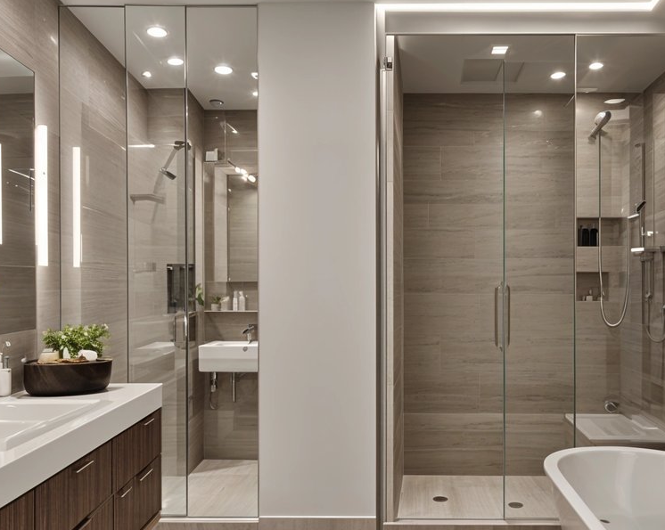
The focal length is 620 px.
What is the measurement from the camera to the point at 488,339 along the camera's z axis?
3.48m

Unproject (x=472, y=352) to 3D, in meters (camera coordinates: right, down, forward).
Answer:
(0.88, 0.55, 3.78)

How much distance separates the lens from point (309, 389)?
132 inches

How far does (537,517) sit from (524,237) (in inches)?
59.8

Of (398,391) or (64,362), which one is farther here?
(398,391)

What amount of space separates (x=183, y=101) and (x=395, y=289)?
1560 millimetres

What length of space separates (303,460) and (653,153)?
8.24 ft

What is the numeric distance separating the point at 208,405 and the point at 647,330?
2457 mm

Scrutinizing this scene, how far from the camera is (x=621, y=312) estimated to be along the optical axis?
10.5ft

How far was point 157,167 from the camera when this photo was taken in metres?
3.59

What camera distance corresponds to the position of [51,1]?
11.5 ft

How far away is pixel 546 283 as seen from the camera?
326 centimetres

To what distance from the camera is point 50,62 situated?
3470 millimetres

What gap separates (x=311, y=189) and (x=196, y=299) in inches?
35.1

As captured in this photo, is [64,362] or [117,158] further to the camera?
[117,158]

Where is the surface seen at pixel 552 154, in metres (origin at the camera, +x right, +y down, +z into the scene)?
(1.18, -0.59, 3.27)

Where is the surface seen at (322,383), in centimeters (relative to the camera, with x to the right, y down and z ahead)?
(-5, 64, 335)

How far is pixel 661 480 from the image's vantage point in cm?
270

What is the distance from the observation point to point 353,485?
10.8ft

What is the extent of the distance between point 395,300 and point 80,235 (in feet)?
5.70
